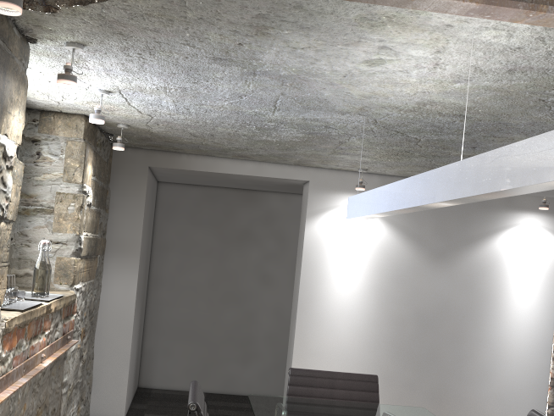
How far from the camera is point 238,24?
8.18 ft

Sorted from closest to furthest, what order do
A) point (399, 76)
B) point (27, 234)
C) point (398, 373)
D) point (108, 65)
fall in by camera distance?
point (399, 76) < point (108, 65) < point (27, 234) < point (398, 373)

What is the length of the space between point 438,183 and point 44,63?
1.88 m

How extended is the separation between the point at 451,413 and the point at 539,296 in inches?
48.0

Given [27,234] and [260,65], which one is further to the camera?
[27,234]

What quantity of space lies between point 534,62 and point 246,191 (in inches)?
196

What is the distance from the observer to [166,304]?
7274 millimetres

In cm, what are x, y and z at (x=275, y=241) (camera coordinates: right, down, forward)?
(-1, 34, 742)

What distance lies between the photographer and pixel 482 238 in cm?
623

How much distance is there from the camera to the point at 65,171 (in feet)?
14.9

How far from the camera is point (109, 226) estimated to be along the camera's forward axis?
5915 millimetres

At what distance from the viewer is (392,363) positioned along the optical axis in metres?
6.10

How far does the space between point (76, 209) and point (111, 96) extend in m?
0.95

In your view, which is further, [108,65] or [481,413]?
[481,413]

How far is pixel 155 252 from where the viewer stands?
7.29m

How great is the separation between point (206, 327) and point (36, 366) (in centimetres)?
391

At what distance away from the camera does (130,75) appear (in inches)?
134

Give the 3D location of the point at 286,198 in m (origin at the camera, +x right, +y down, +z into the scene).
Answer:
(0.10, -0.09, 7.45)

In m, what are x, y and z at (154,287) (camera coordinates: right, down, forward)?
(-1.19, 0.78, 7.27)

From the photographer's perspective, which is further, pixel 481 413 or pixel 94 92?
pixel 481 413

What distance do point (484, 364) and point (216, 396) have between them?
101 inches

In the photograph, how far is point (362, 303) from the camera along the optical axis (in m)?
6.10

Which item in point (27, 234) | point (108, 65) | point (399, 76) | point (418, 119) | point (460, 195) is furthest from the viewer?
point (27, 234)
